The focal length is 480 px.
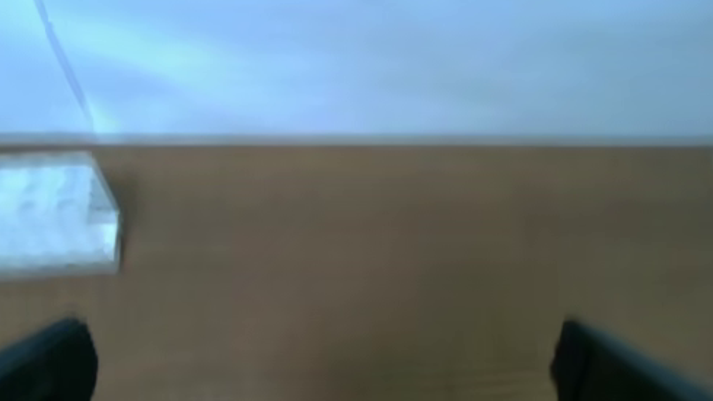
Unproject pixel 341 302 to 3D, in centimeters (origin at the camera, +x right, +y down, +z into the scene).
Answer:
(-1.4, 9.3, 43.5)

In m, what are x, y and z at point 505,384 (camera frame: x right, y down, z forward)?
(0.122, 0.152, 0.404)

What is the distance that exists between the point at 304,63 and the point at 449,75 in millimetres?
155

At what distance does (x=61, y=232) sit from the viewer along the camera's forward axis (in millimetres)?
369

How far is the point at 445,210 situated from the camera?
0.520m

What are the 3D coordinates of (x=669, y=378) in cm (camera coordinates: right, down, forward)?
(4.8, 2.7, 7.6)

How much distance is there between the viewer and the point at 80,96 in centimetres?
48.3

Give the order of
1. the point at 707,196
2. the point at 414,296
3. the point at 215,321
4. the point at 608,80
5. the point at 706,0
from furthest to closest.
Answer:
the point at 707,196 → the point at 608,80 → the point at 706,0 → the point at 414,296 → the point at 215,321

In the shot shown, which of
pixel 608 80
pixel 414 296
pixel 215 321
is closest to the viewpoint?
pixel 215 321

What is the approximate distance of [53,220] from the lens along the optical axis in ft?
1.172

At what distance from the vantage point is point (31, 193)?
0.363 metres

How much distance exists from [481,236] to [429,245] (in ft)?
0.190

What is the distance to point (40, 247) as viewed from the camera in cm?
38.1

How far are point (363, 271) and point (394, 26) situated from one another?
238 millimetres

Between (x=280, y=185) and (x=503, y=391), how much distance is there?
0.292 metres

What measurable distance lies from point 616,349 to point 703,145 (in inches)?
26.98

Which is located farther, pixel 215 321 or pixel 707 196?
pixel 707 196

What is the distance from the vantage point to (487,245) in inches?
19.50

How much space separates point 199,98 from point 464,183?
30.7 centimetres

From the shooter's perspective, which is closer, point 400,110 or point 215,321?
point 215,321

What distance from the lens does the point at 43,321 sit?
1.279 feet

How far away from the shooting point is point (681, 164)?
2.000ft

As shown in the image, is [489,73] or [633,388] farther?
[489,73]
